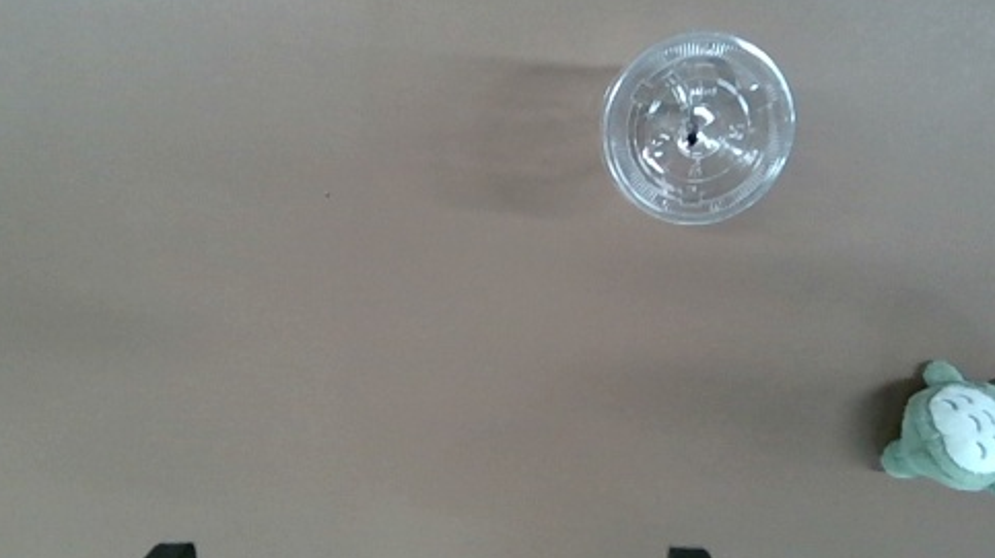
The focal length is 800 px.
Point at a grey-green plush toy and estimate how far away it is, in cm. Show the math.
Location: (971, 437)
Endpoints: (956, 487), (979, 381)
Apparent span = √((979 - 956)² + (487 - 381)²) = 108 px
Actual span ≈ 7.8 cm
Depth = focal length · actual span / apparent span = 800 · 7.8 / 108 = 57.8 cm
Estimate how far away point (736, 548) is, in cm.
64.2
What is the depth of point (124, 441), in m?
0.612
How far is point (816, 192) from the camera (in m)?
0.563
